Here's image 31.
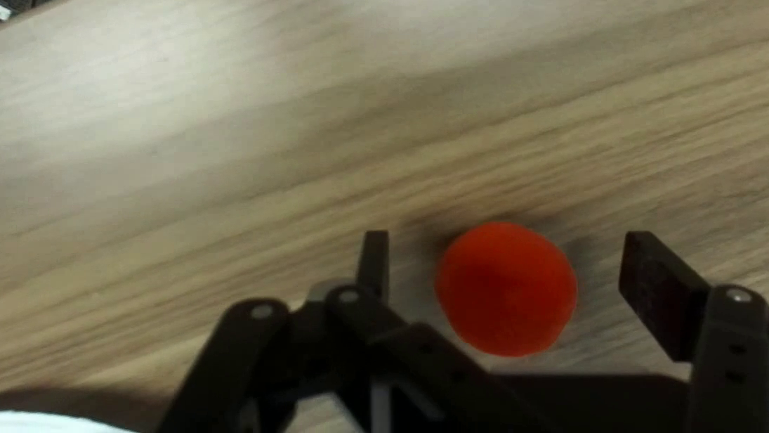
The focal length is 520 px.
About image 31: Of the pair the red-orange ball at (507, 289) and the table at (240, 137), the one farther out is the table.
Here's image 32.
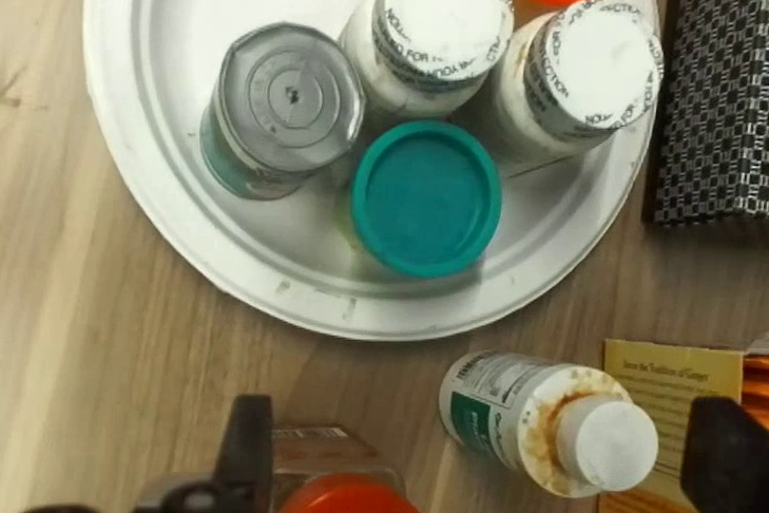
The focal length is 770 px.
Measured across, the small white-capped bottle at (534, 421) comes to 3.7 centimetres.
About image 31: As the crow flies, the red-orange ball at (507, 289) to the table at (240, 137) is 10.3 centimetres.
